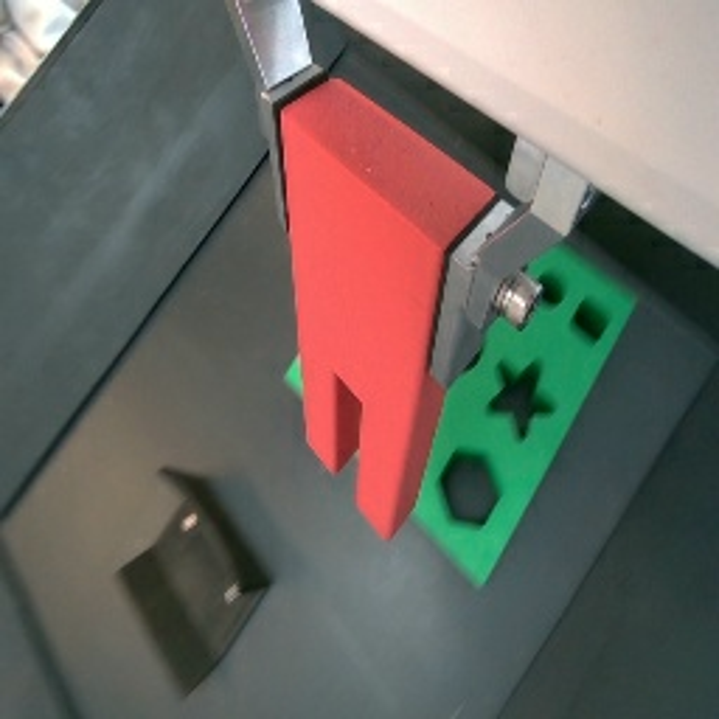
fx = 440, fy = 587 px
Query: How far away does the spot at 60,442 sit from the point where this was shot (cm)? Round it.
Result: about 54cm
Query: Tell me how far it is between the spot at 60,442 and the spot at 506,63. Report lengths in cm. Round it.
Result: about 61cm
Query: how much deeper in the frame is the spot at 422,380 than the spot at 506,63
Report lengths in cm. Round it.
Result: about 7cm
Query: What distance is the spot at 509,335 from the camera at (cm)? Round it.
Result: about 40cm
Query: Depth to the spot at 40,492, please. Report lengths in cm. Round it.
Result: about 53cm
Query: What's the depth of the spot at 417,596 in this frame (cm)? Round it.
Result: about 41cm
